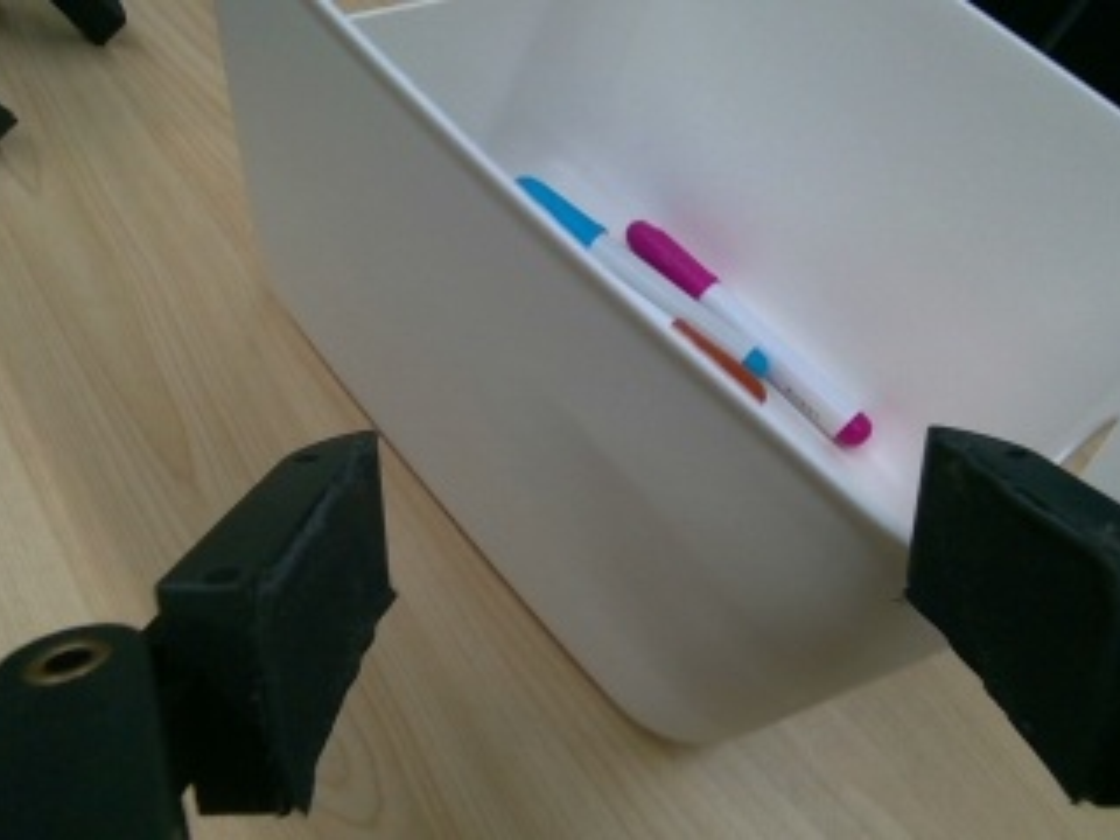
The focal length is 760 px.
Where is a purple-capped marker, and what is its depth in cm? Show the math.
Position in the image: (792, 376)
Edges: (629, 227), (862, 439)
Apparent size = sqrt((862 - 629)**2 + (439 - 227)**2) = 315 px
Physical size ~ 13.4 cm
Distance from the camera = focal length * physical size / apparent size = 760 * 13.4 / 315 = 32.3 cm
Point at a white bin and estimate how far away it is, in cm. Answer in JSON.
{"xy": [988, 253], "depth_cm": 25.8}
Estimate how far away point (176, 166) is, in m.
0.31
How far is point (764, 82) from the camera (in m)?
0.29
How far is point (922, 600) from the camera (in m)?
0.10
